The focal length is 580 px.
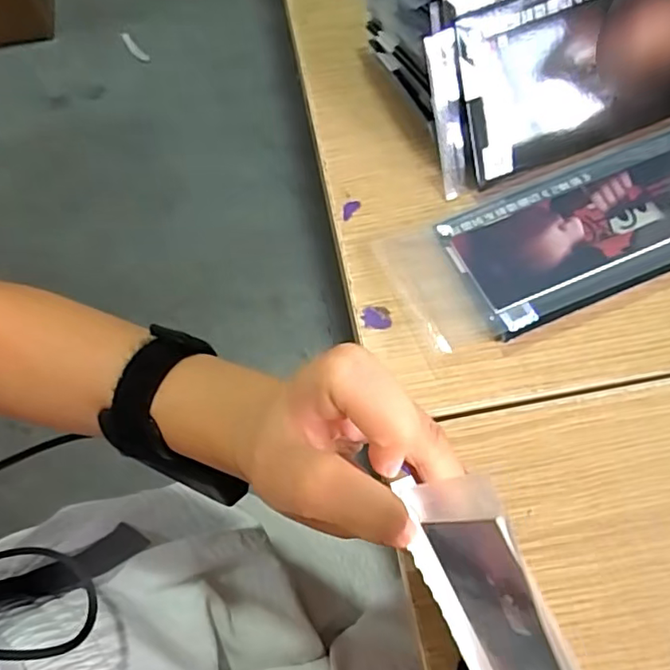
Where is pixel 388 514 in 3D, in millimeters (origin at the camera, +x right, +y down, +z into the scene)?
(15, 51, 157)

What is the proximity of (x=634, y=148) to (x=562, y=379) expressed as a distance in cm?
13.8

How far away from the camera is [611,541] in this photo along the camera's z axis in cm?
24.2

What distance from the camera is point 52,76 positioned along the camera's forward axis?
147.0 centimetres

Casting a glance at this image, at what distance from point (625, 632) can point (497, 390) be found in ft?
0.389

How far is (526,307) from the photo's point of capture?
0.283 m

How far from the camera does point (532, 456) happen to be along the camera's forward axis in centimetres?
26.0

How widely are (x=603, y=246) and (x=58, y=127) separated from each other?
1423 millimetres

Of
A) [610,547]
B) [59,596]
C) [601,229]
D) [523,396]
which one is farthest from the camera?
[59,596]

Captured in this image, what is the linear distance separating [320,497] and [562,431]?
0.520ft

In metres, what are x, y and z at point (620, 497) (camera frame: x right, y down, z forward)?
(0.129, 0.075, 0.251)

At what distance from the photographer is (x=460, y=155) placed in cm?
32.7

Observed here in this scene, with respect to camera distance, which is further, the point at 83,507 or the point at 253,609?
the point at 83,507

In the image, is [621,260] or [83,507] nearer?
[621,260]

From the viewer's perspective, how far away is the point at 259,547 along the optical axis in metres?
0.416

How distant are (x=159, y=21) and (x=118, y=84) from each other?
18.6 centimetres

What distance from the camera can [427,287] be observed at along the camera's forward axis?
0.983 feet

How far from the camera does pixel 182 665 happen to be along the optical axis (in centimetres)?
33.7

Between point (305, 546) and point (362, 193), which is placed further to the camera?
point (305, 546)

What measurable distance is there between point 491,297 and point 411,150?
4.09 inches

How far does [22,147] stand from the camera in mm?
1460

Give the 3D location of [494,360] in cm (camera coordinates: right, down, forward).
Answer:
(7.7, 1.5, 28.2)

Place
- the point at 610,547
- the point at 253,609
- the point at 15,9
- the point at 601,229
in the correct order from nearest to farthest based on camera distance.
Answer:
the point at 610,547
the point at 601,229
the point at 253,609
the point at 15,9
